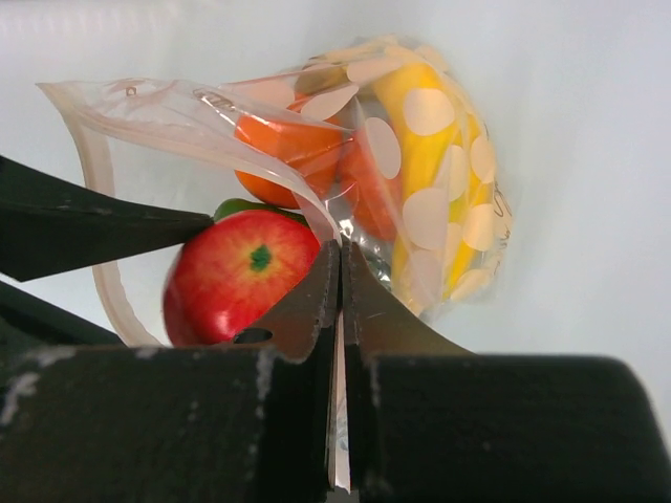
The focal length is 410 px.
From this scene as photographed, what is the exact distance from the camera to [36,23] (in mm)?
390

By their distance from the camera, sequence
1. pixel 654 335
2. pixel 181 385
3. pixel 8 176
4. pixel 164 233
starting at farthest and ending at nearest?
pixel 654 335 → pixel 164 233 → pixel 8 176 → pixel 181 385

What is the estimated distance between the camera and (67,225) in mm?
134

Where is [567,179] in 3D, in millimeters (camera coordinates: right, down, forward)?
(170, -56, 304)

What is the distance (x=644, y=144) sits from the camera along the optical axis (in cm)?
29.7

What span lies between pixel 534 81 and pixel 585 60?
0.040 m

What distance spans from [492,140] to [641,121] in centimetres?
10.6

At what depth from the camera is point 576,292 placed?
29.7 centimetres

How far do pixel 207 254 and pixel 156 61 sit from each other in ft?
0.929

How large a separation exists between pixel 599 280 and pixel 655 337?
0.054 metres

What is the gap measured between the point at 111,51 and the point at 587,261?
0.444 meters

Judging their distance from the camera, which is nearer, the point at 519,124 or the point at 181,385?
the point at 181,385

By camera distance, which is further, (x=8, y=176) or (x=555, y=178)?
(x=555, y=178)

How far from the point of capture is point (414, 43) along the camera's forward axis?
32.2cm

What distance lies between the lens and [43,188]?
0.130m

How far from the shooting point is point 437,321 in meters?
0.309

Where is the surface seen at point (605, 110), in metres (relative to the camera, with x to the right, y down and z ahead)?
(0.198, -0.107, 0.303)

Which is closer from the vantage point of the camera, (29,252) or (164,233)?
(29,252)

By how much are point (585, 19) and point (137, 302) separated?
42.7 centimetres

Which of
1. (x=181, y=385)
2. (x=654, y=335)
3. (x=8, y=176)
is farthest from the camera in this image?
(x=654, y=335)

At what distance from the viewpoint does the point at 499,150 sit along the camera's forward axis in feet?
1.027

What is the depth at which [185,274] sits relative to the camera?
0.172 m

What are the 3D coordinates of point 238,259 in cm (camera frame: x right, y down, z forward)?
(-4.2, 0.2, 17.1)
